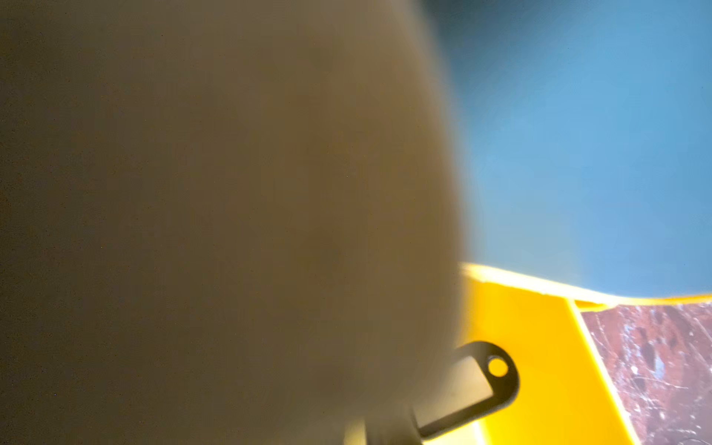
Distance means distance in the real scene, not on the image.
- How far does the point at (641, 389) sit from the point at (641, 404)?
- 0.8 cm.
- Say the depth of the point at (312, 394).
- 6.7 cm.
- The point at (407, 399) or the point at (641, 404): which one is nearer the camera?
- The point at (407, 399).
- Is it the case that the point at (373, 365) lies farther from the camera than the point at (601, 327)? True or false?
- False.
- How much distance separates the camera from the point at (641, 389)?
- 15.7 cm.
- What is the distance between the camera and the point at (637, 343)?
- 17.1 cm.
